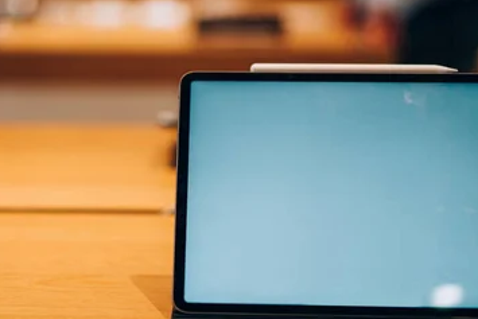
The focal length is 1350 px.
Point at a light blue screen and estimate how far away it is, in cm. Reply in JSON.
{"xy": [362, 197], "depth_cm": 103.2}
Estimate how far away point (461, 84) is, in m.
1.047
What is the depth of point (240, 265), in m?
1.016
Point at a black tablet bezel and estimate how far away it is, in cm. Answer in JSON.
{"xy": [368, 311], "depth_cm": 100.2}
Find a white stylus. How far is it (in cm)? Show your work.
Position in the image: (348, 69)
Opposite edges: (251, 66), (455, 72)
Size in pixels = √((455 - 251)² + (72 - 66)²) = 204 px
Real size ≈ 16.2 cm
Distance from the camera = focal length · real size / size in pixels = 1350 · 16.2 / 204 = 107.2 cm
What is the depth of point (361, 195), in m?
1.032
